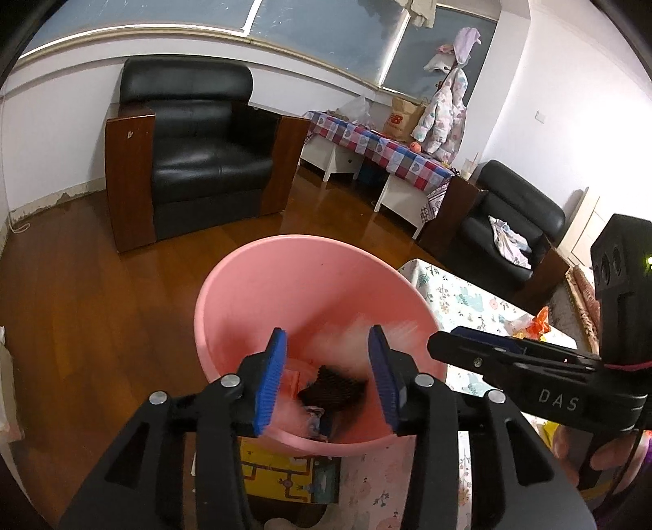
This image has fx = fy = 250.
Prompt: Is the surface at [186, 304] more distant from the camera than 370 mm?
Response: yep

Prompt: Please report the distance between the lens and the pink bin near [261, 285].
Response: roughly 264 mm

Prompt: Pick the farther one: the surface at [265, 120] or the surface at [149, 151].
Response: the surface at [265, 120]

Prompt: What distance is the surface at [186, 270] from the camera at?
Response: roughly 824 mm

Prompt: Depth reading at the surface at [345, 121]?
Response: roughly 1667 mm

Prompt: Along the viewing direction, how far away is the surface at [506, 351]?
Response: roughly 98 mm

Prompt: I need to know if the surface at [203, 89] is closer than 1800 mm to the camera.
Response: yep

